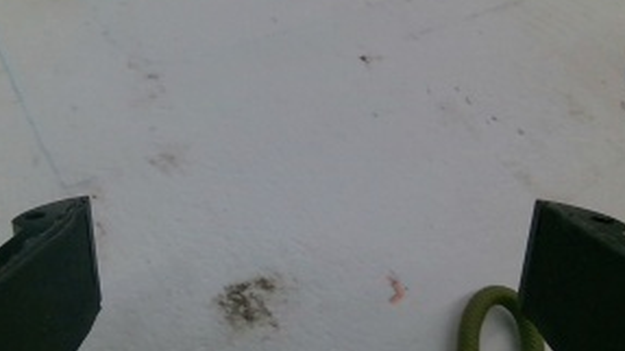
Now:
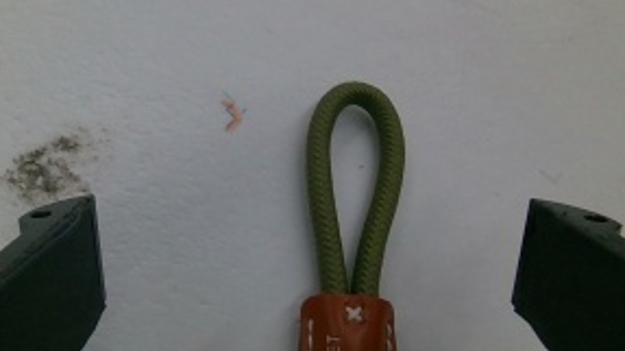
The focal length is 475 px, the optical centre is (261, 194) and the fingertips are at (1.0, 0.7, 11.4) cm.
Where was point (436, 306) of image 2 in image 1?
out of view
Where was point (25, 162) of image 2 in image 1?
[232, 291]
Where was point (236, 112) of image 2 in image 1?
[399, 288]
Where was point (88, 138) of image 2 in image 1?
[281, 283]
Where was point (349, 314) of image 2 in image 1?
out of view
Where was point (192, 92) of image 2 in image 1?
[365, 264]
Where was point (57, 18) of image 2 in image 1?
[270, 183]
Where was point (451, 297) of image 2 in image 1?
out of view
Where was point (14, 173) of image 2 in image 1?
[223, 298]
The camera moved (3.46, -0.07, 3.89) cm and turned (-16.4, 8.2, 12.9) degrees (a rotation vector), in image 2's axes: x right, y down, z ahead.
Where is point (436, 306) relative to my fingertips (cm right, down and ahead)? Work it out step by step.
Match in image 1: out of view, so can't triangulate
Depth by eye ≈ 13.1 cm
Right of the camera = (x − centre x) × depth ÷ focal length = (436 − 261) × 13.1 ÷ 475 = 4.8 cm
Down from the camera = (y − centre y) × depth ÷ focal length = (306 − 194) × 13.1 ÷ 475 = 3.1 cm
From the fingertips = (right, down, depth) − fingertips = (4.8, 3.1, 13.1) − (1.0, 0.7, 11.4) = (3.8, 2.4, 1.7) cm
Is that point where the fingertips would close? no
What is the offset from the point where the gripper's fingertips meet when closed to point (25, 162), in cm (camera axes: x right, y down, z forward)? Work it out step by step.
Match in image 1: (232, 291)
Lens distortion: small
Corrected for the turn = (232, 291) rotated by (16.4, -8.2, -12.9) degrees = (171, 167)
Parallax in x = 171 − 25 = 146 px
Pixels from centre = 171 − 261 = -90 px
Depth = (focal length × move right − pixels from centre × move ahead) ÷ parallax = (475 × 3.46 − (-90) × 3.89) ÷ 146 = (1643.5 − (-350.1)) ÷ 146 = 1993.6 ÷ 146 = 13.7 cm
Right of the camera = (x − centre x) × depth ÷ focal length = (25 − 261) × 13.7 ÷ 475 = -6.8 cm
Down from the camera = (y − centre y) × depth ÷ focal length = (162 − 194) × 13.7 ÷ 475 = -0.9 cm
From the fingertips = (right, down, depth) − fingertips = (-6.8, -0.9, 13.7) − (1.0, 0.7, 11.4) = (-7.8, -1.6, 2.3) cm
Is that point where the fingertips would close? no
